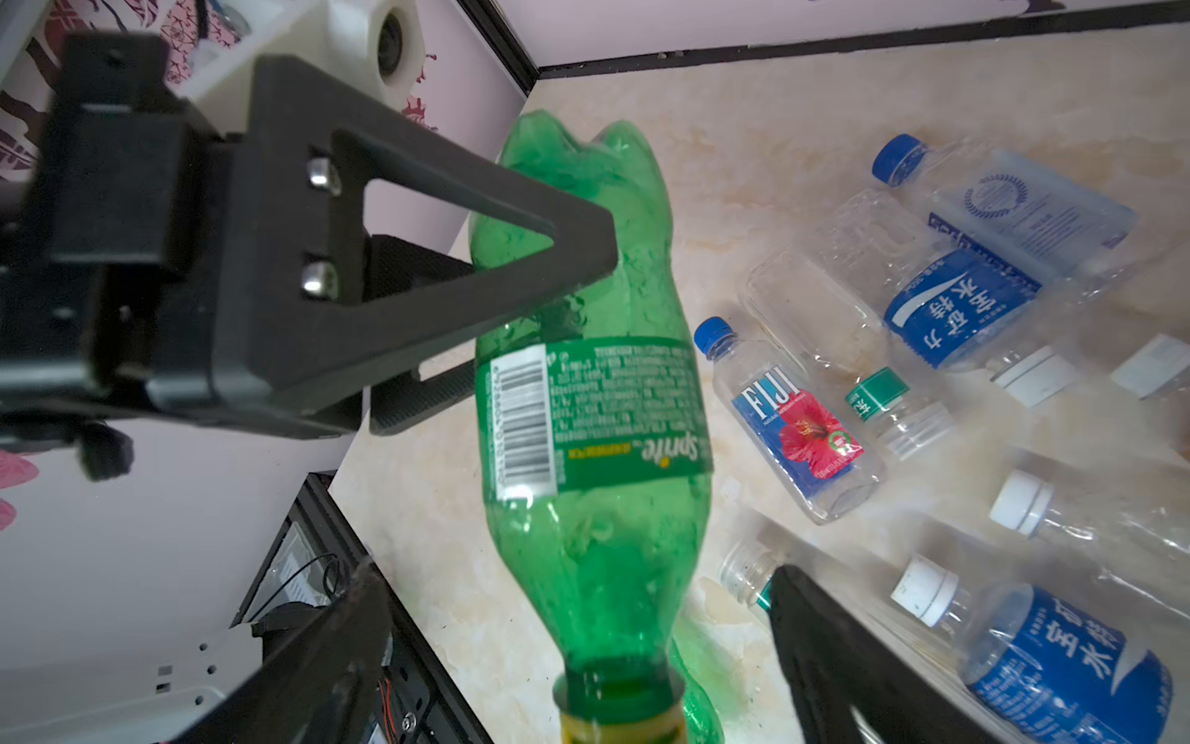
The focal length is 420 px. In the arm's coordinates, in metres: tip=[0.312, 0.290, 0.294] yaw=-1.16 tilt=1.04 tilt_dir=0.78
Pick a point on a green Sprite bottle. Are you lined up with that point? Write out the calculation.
Green Sprite bottle: pixel (589, 396)
Where the gripper would land, going straight down: (573, 590)
Offset right in the picture ≈ 0.013 m
Offset up in the picture ≈ 0.037 m
Picture right, in the arm's axes = (cos(yaw), sin(yaw)) = (cos(-1.16), sin(-1.16)) = (0.399, -0.917)
Picture up, in the arm's axes = (-sin(yaw), cos(yaw)) = (0.917, 0.399)
Move = offset right × picture right + offset up × picture up = 0.013 × (0.399, -0.917) + 0.037 × (0.917, 0.399) = (0.039, 0.003) m
Goal = tip + move = (0.312, 0.290) + (0.039, 0.003) = (0.351, 0.293) m
Distance to move = √(0.039² + 0.003²) = 0.039 m
Lined up (within 0.02 m)? 0.039 ≥ 0.02, so no
